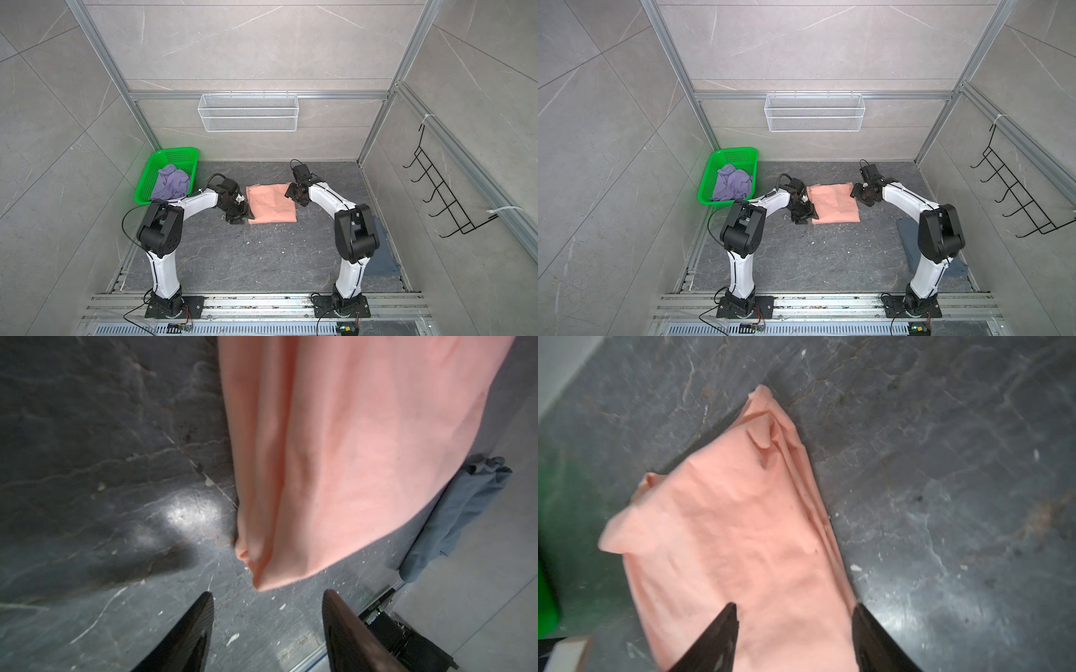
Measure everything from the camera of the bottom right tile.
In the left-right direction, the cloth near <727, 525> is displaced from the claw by 6cm left.
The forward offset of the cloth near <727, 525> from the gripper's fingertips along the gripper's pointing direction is 8cm.
